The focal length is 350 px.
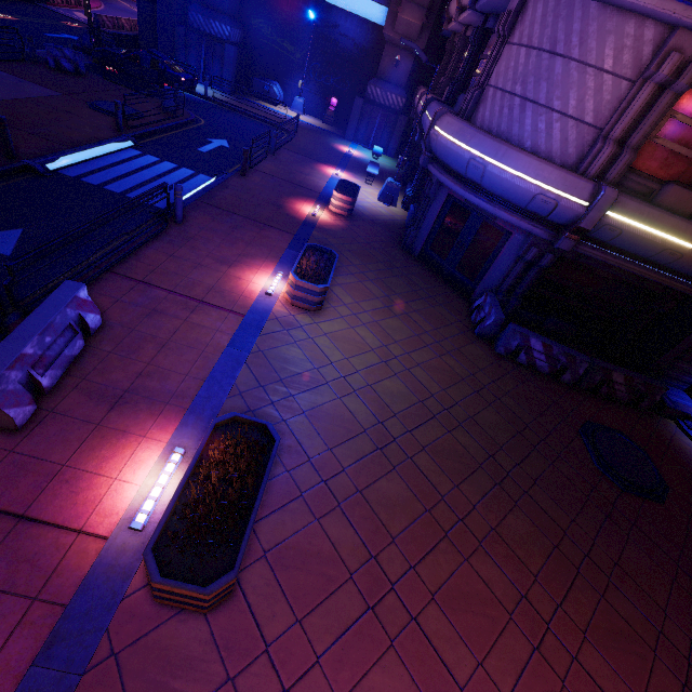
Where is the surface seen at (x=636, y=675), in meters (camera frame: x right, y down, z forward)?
(4.25, 4.82, 5.07)

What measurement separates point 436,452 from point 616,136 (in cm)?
896

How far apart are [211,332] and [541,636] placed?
7.70m

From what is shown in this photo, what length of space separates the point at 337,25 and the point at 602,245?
2668 cm

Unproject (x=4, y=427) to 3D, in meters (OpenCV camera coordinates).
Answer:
(-4.76, 1.14, 4.83)

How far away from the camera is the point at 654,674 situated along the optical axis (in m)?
5.16

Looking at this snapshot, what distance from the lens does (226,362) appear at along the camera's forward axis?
6.94m

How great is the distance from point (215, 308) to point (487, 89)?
1029 cm

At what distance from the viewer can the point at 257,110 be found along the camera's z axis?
79.4ft

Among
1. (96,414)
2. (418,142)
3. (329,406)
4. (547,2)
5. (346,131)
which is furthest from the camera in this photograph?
(346,131)

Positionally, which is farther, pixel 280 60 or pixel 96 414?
pixel 280 60

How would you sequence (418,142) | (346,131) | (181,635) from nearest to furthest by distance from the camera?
(181,635) < (418,142) < (346,131)

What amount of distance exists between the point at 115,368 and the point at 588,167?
11898 millimetres

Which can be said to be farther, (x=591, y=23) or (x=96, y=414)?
(x=591, y=23)

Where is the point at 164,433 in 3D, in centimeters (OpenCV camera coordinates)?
(-290, 139, 554)

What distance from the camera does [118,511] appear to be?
457 centimetres

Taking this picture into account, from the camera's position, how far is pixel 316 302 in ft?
29.0

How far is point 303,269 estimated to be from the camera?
9.03 meters

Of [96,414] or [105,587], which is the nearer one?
[105,587]

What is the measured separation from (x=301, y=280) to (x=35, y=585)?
6697 millimetres

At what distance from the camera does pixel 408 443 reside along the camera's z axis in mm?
6883

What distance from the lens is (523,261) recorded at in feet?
35.5

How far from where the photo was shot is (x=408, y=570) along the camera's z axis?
5.15 meters
